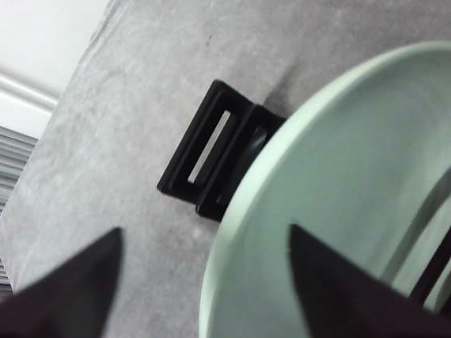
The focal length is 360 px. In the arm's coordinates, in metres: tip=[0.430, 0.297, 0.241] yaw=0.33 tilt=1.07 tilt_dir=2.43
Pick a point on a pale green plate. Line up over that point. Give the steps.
Pale green plate: at (340, 201)
Where the gripper would land: (239, 247)
Offset right in the image ≈ 0.022 m
Offset up in the image ≈ 0.027 m
Image right, in the arm's axes = (cos(yaw), sin(yaw)) = (cos(0.33), sin(0.33)) = (0.946, 0.324)
Image up, in the arm's axes = (-sin(yaw), cos(yaw)) = (-0.324, 0.946)
Move = offset right * image right + offset up * image up = 0.022 * (0.946, 0.324) + 0.027 * (-0.324, 0.946) = (0.012, 0.033) m
Goal = tip + move = (0.430, 0.297) + (0.012, 0.033) = (0.442, 0.330) m
Length of the move = sqrt(0.012^2 + 0.033^2) = 0.035 m
Already lined up (within 0.02 m)? 0.035 >= 0.02, so no
